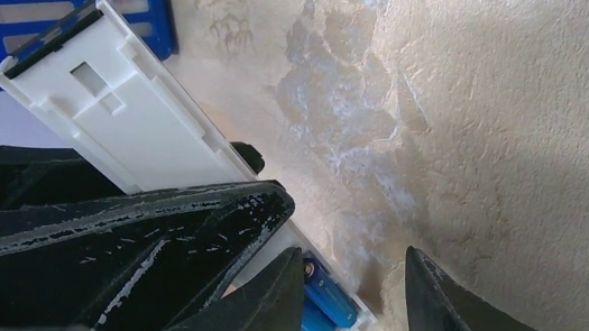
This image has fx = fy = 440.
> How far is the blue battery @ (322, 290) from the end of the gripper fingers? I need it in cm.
2.1
